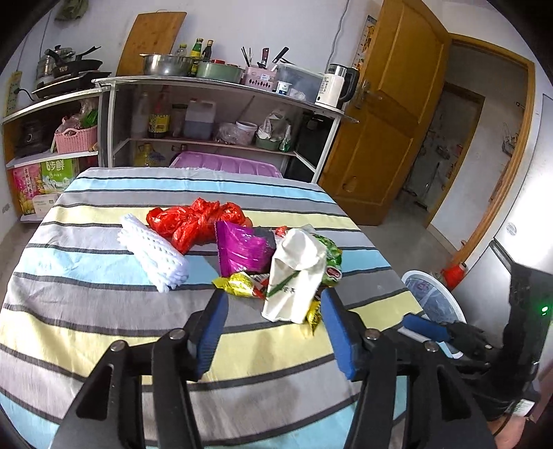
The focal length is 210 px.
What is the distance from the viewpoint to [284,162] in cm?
135.3

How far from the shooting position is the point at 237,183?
420 mm

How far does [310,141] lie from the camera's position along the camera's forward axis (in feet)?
3.79

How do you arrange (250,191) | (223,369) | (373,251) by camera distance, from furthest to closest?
(250,191)
(373,251)
(223,369)

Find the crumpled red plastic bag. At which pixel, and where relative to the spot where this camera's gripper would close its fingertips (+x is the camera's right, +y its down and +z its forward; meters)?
[194,221], offset (-0.091, -0.053, 0.102)

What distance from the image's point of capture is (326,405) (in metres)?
0.14

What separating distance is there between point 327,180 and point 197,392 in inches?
49.11

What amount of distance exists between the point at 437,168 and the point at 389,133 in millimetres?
2791

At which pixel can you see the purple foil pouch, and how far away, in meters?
[243, 250], 0.203 meters

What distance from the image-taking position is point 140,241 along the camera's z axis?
19.5cm

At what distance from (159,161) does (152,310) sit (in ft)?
3.67

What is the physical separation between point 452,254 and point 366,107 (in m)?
2.05

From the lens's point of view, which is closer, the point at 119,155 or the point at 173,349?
the point at 173,349

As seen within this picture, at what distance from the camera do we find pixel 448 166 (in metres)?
2.57

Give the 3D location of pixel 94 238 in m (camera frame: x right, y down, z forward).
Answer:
(-0.229, 0.002, 0.202)

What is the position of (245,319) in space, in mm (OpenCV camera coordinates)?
(-27, 80, 195)

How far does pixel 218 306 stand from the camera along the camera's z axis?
0.10 meters

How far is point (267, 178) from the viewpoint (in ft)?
1.56

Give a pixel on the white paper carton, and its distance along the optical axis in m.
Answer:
(294,272), 0.185 m

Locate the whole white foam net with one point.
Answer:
[151,254]

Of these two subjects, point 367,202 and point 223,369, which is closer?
point 223,369
